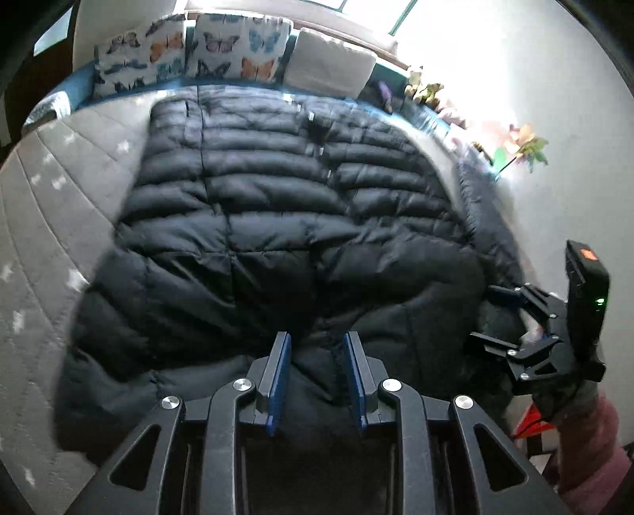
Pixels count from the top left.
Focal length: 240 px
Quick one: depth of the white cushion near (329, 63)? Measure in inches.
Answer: About 51.1 inches
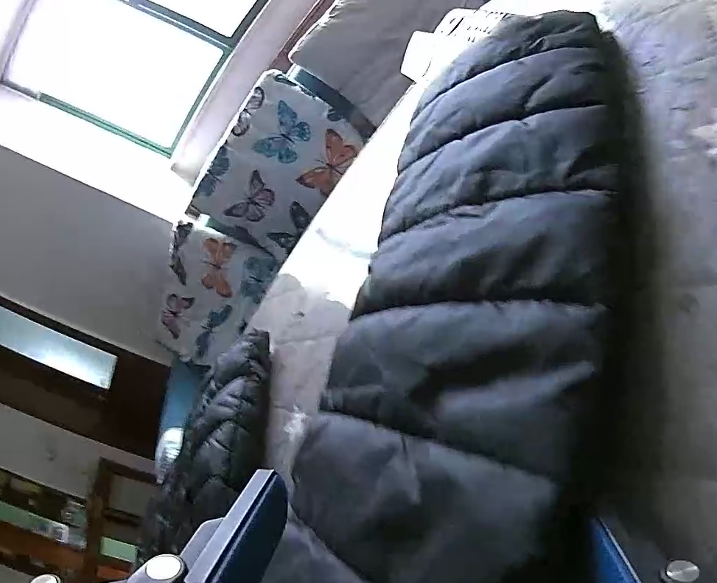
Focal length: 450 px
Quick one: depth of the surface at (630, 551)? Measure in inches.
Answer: About 2.9 inches
